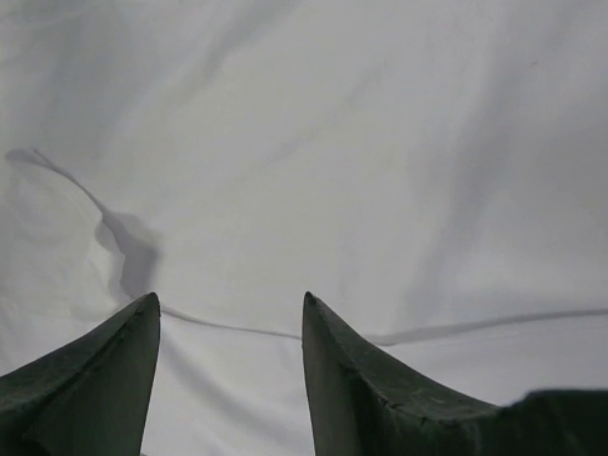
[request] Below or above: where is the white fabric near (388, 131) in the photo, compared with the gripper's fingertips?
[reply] The white fabric near (388, 131) appears above the gripper's fingertips in the photo.
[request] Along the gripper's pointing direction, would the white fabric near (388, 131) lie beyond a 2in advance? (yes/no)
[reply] Yes.
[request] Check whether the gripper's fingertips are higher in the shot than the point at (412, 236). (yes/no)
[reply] No.
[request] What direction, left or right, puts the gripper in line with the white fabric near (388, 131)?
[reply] It's right for the white fabric near (388, 131).
